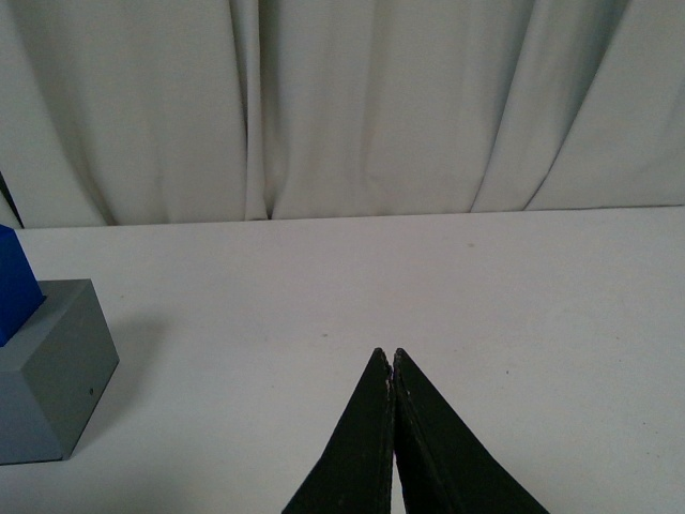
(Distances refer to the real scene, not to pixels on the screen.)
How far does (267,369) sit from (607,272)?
0.395 metres

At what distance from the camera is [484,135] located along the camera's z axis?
54.1 centimetres

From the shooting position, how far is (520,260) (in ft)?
1.660

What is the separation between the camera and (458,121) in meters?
0.528

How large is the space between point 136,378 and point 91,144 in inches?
13.06

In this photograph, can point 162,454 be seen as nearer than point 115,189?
Yes

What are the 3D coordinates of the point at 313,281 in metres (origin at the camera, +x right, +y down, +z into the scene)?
(-0.033, 0.021, 0.471)

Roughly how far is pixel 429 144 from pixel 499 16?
6.14 inches

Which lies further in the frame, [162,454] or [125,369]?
[125,369]

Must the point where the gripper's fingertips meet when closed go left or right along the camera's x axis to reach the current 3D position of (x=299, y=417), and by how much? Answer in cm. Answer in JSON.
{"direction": "left", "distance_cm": 4.0}

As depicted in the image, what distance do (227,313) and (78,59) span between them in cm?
32.9

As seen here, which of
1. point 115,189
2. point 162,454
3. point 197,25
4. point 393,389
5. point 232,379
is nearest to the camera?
point 393,389

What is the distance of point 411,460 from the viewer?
77mm

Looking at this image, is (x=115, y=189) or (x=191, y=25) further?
(x=115, y=189)

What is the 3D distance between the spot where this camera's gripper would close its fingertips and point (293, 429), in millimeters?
227

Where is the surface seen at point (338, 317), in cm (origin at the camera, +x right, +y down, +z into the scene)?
(-0.4, 5.4, 41.6)

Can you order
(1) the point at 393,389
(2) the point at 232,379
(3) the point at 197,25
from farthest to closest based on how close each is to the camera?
(3) the point at 197,25
(2) the point at 232,379
(1) the point at 393,389

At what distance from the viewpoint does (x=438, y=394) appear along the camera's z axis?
0.081 m

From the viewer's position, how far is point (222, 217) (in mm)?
597

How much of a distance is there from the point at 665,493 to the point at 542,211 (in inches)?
17.29

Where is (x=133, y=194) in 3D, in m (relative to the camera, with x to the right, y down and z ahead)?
(-0.281, -0.091, 0.569)

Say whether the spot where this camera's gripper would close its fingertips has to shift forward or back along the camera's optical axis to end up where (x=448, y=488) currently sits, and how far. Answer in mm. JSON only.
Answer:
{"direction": "back", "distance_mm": 40}

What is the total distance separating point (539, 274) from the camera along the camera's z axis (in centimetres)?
47.9

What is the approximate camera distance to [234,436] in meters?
0.297

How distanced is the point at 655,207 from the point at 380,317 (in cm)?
50.8

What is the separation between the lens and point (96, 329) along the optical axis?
32.4 centimetres

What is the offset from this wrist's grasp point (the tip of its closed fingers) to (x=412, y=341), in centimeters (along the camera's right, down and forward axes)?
(5.5, 4.9, 28.6)
